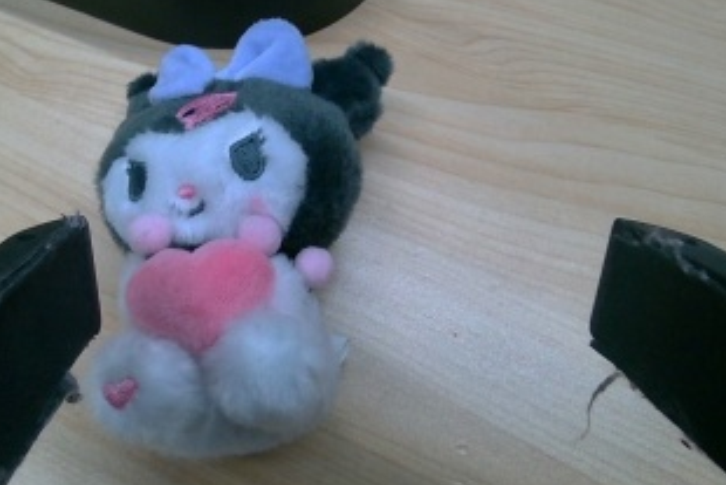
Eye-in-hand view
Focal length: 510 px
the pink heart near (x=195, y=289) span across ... 1 inch
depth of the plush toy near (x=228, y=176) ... 5 inches
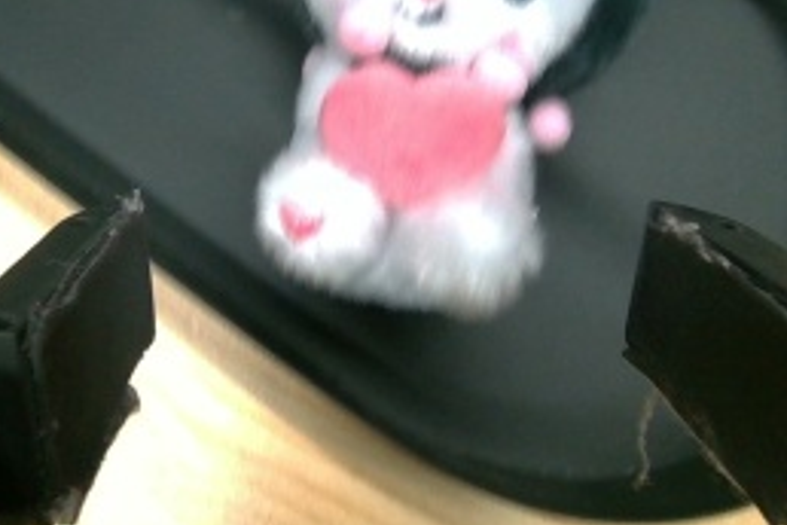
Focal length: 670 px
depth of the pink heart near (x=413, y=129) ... 4 inches
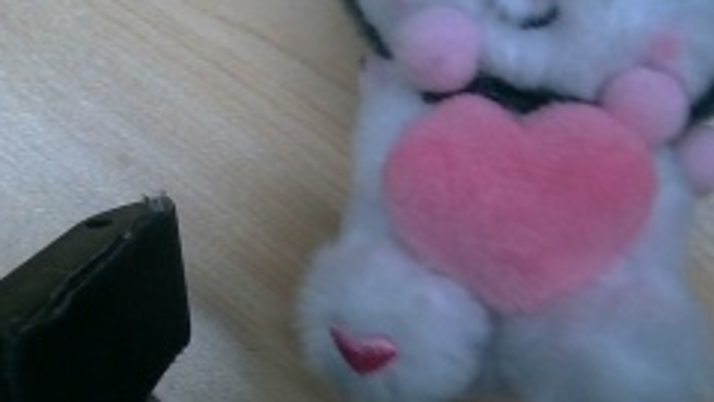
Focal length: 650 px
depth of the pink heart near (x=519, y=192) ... 3 inches
